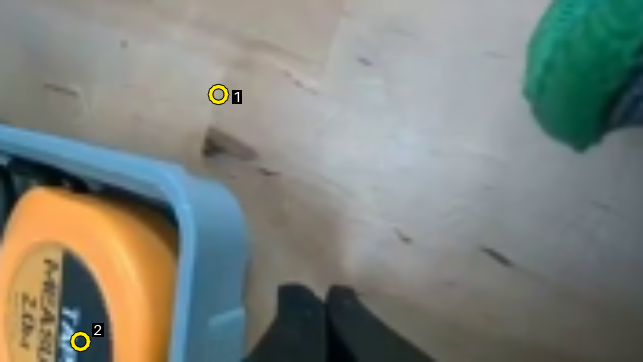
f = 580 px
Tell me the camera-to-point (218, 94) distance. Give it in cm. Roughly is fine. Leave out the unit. 13
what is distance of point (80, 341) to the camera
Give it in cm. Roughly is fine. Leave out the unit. 11
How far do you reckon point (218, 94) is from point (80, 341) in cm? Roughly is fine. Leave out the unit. 6
